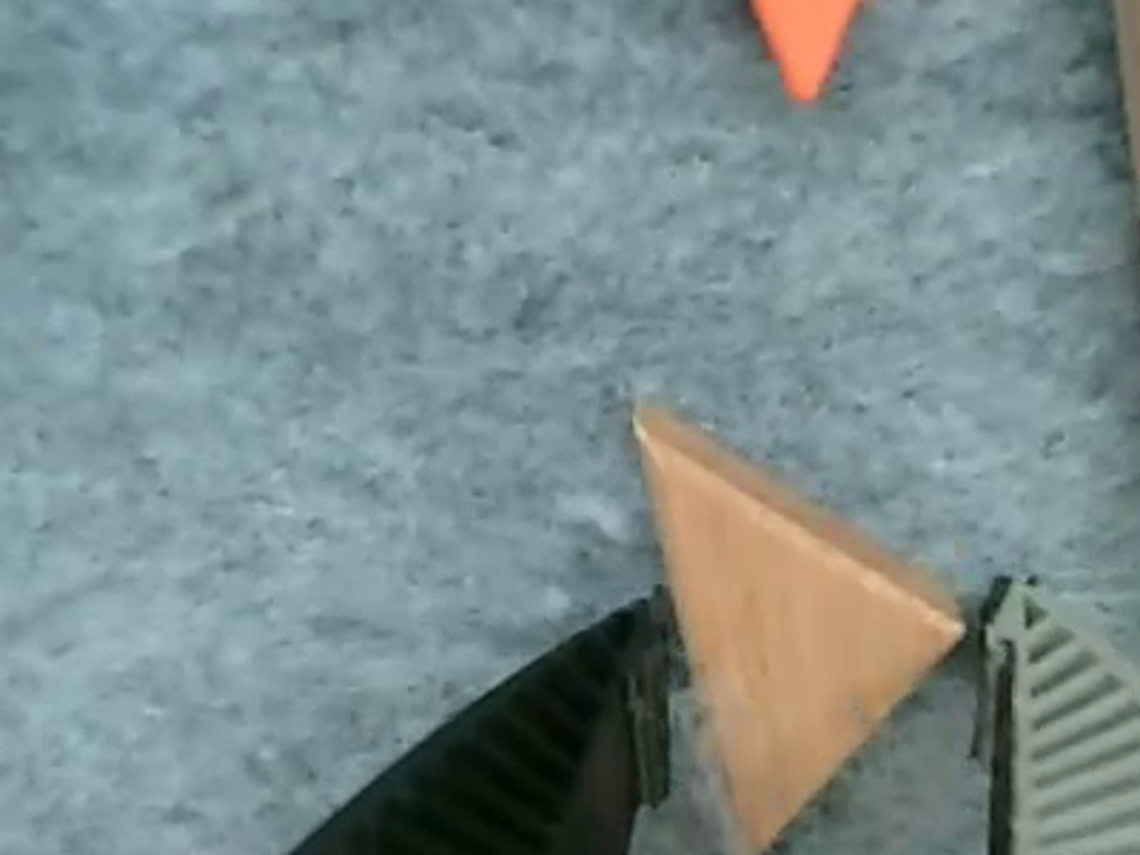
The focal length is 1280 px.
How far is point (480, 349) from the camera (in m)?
0.110
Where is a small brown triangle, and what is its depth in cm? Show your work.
Pixel: (813, 631)
Endpoints: (685, 638), (932, 581)
Span in pixels = √((932 − 685)² + (638 − 581)²) = 253 px
Real span ≈ 2.3 cm
Depth = focal length × real span / span in pixels = 1280 × 2.3 / 253 = 11.6 cm
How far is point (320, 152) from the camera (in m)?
0.102
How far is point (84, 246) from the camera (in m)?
0.106
